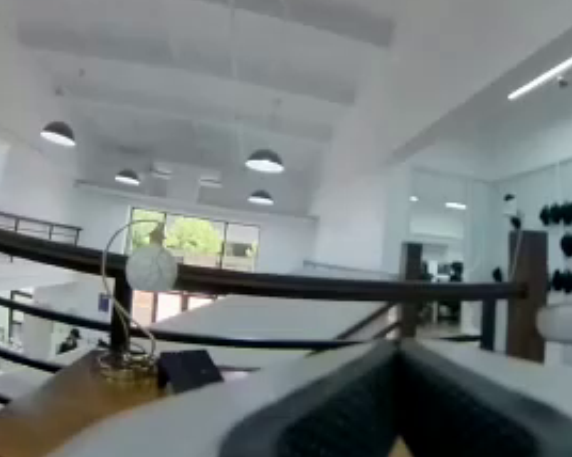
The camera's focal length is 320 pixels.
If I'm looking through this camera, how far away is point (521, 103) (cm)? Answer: 330.9 centimeters from the camera.
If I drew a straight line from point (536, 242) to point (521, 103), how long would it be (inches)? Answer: Looks like 124.6 inches.
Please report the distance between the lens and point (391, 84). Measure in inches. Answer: 135.4 inches.
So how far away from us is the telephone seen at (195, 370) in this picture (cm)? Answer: Depth: 82.3 centimeters.
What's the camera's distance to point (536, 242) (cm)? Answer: Approximately 137.2 centimeters.
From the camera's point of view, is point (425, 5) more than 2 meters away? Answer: yes
